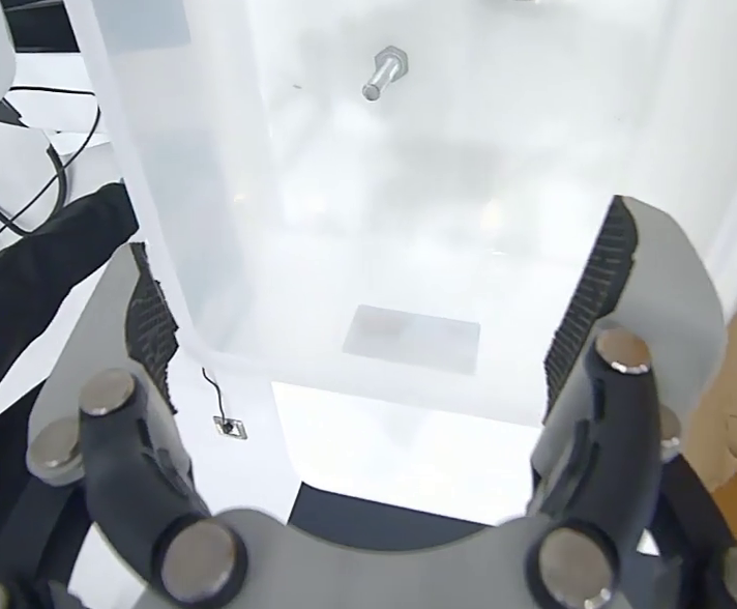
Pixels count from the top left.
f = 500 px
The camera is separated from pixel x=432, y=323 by 240 millimeters.
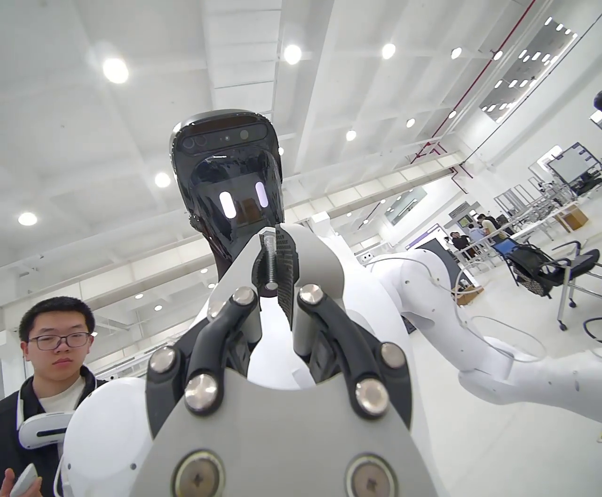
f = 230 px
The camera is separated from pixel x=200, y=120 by 264 millimeters.
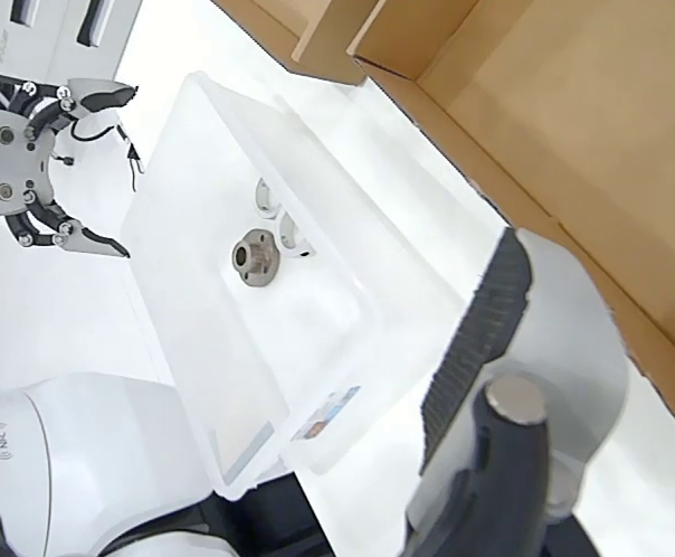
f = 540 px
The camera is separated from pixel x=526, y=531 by 69 millimeters.
